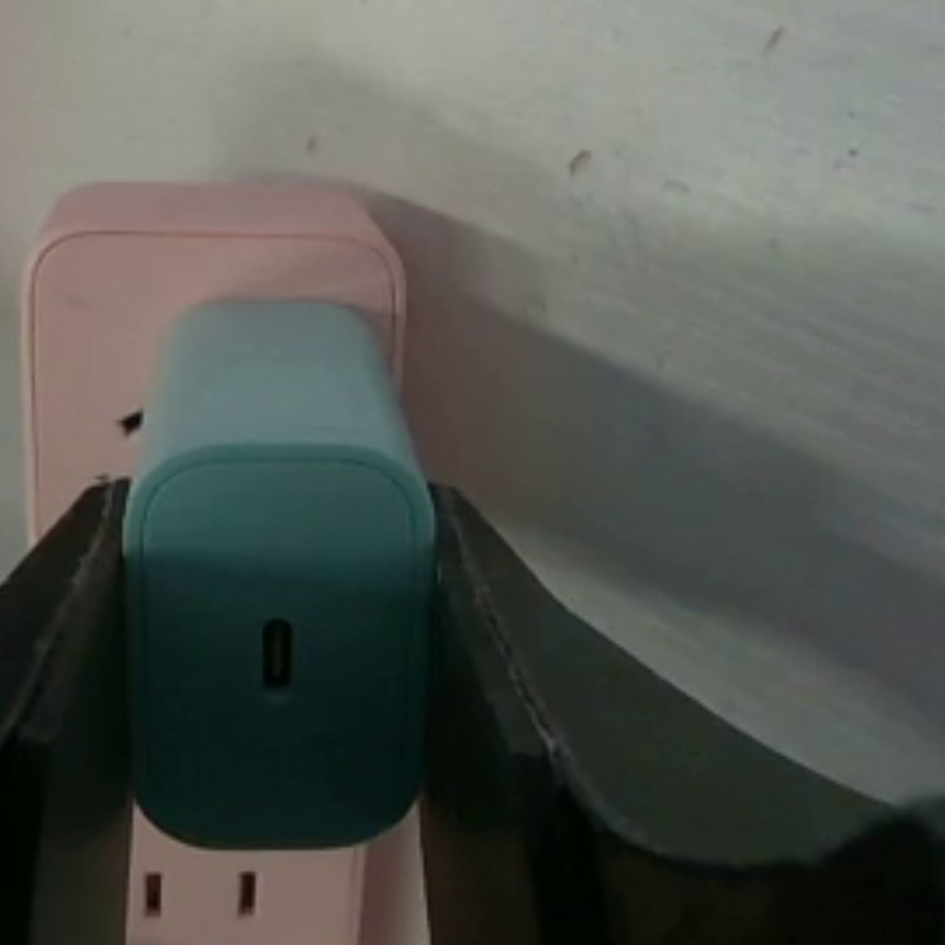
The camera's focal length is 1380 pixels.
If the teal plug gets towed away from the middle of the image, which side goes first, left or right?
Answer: left
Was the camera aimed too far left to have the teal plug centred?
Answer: no
